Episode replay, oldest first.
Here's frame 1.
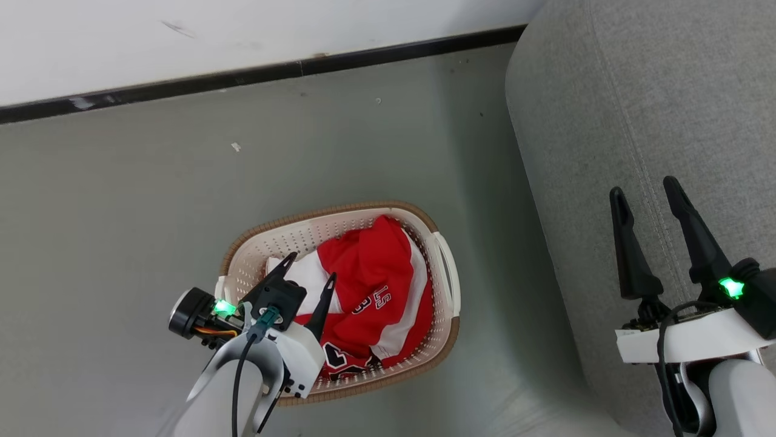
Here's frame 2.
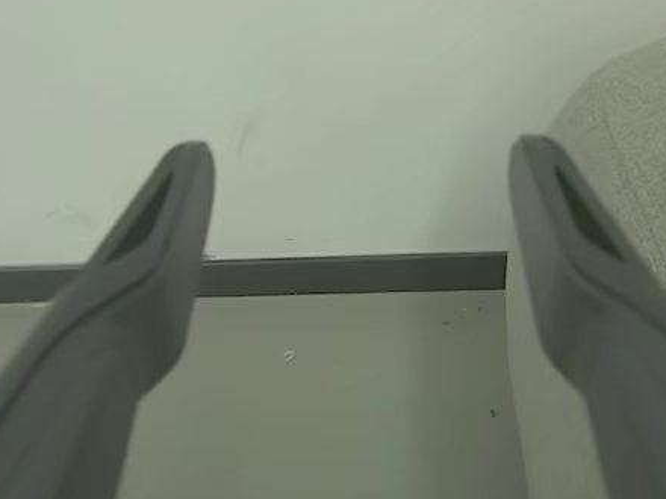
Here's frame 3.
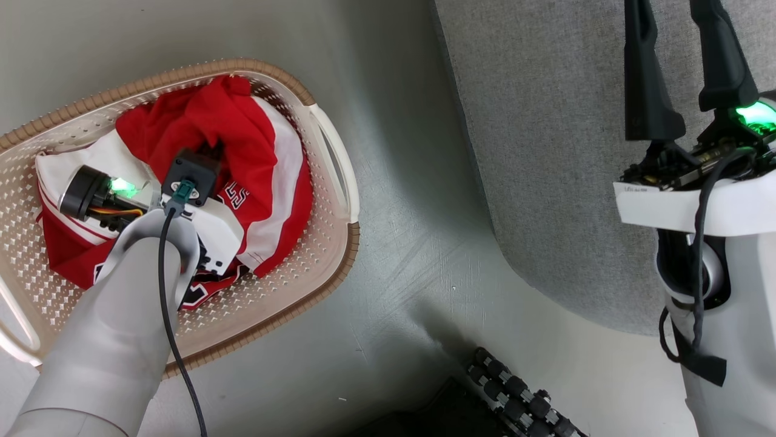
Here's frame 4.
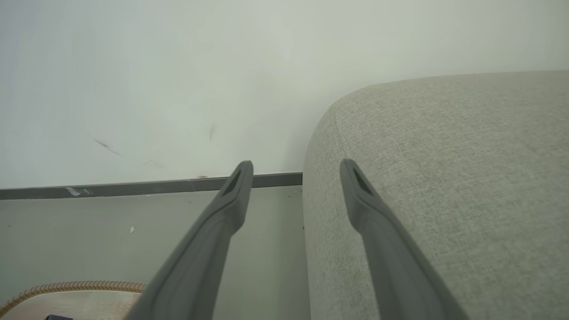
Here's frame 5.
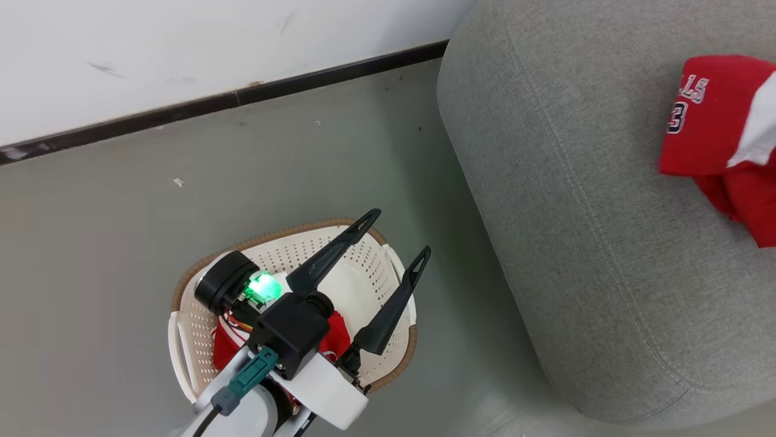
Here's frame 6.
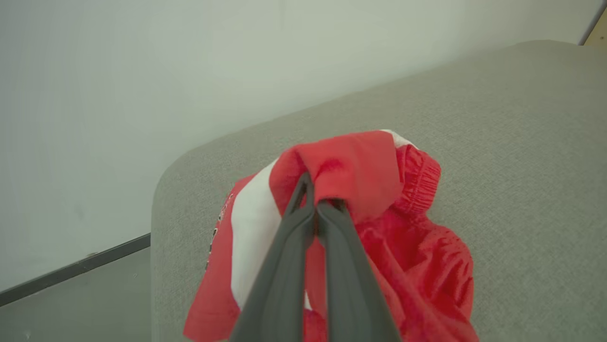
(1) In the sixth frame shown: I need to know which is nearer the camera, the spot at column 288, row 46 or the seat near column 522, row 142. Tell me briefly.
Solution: The seat near column 522, row 142 is closer to the camera.
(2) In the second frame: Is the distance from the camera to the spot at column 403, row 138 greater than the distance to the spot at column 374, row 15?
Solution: yep
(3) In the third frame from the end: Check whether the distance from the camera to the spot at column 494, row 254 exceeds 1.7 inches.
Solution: yep
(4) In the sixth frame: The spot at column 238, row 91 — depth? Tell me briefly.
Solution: Looks like 18.2 inches.
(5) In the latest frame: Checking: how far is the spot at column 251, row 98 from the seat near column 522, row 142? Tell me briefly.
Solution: Roughly 17.2 inches in a straight line.
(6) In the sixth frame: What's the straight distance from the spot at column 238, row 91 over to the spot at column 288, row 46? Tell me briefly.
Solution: roughly 5.1 inches
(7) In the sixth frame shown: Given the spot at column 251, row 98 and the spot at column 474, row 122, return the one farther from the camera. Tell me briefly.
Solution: The spot at column 251, row 98 is farther.
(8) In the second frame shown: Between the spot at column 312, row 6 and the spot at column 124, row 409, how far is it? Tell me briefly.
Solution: Close to 18.2 inches.
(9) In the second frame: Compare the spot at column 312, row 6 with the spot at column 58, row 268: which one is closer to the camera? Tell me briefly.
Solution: It looks like the spot at column 312, row 6 is nearer.
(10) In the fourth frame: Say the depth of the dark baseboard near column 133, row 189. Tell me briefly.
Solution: Its depth is about 23.9 inches.
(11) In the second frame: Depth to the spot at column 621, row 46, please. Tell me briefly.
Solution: Around 20.2 inches.
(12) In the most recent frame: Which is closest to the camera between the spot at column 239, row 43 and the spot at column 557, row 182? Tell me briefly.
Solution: The spot at column 557, row 182 is closer to the camera.
